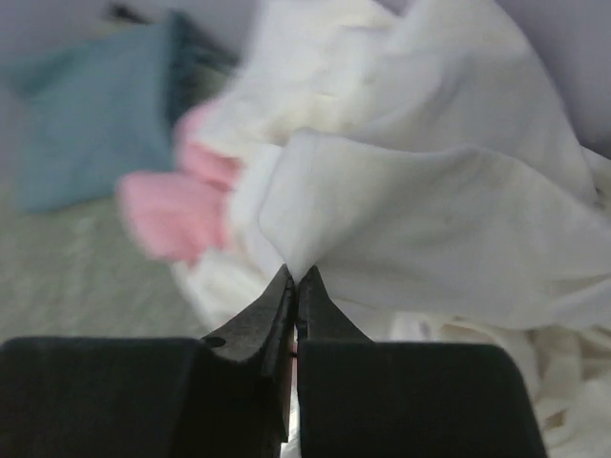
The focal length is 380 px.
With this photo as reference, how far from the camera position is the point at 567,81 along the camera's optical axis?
205 millimetres

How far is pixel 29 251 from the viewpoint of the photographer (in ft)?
1.622

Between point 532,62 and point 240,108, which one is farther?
point 240,108

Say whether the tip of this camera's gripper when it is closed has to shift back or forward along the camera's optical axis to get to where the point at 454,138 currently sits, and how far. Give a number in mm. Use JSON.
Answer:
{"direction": "forward", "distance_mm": 44}

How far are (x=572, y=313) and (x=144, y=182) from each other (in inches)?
11.58

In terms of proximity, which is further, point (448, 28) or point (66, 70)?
point (66, 70)

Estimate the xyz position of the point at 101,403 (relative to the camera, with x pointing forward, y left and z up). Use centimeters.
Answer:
(3.1, 1.7, -1.5)

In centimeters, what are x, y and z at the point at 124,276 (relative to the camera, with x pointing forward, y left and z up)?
(43.3, 21.8, -5.7)

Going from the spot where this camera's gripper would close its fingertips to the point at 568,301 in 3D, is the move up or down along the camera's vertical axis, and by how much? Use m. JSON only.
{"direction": "down", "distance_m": 0.022}

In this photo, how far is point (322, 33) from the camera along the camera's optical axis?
231 millimetres

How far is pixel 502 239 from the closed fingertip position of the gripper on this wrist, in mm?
113

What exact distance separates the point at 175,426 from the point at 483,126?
0.207 metres

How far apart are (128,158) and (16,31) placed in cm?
25.6

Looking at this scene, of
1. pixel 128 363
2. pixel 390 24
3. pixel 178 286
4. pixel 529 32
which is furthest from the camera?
pixel 178 286

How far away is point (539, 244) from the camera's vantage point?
196mm

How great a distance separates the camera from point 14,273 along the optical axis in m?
0.495

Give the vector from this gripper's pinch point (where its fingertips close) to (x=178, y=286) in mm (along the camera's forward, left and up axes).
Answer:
(256, 141, -46)

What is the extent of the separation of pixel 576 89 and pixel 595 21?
4.8cm

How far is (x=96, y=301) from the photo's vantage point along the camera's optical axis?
0.439 metres

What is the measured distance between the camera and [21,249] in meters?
0.500

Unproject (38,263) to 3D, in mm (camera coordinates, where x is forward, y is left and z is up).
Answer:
(484, 358, -48)

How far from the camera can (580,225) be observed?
0.630 ft

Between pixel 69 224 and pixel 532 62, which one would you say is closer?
pixel 532 62

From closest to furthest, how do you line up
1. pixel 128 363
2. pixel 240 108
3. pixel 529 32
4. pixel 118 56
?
pixel 128 363, pixel 529 32, pixel 240 108, pixel 118 56

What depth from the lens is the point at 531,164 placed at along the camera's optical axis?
206 mm

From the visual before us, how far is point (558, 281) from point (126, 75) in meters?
0.470

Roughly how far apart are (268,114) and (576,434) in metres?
0.266
